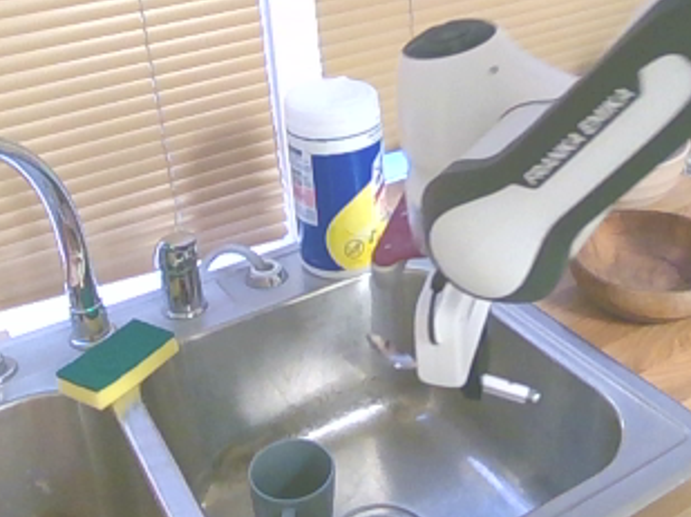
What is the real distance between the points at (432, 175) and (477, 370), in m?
0.227
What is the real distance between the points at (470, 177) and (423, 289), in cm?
16.5
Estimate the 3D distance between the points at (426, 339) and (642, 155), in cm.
26.4
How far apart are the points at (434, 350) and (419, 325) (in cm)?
2.3
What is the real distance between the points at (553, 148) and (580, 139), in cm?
1.7
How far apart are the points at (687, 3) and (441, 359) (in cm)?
34.5
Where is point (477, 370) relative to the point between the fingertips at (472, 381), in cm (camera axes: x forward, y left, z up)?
-2.8, -0.1, 1.8
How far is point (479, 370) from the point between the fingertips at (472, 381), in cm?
3.5
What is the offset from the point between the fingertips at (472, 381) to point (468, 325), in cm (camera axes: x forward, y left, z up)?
-12.6, 1.7, 7.7
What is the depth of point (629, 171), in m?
0.473
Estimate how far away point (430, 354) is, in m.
0.667
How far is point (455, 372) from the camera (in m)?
0.668
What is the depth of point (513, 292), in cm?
54.1
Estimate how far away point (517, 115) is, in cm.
59.6
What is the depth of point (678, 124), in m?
0.450
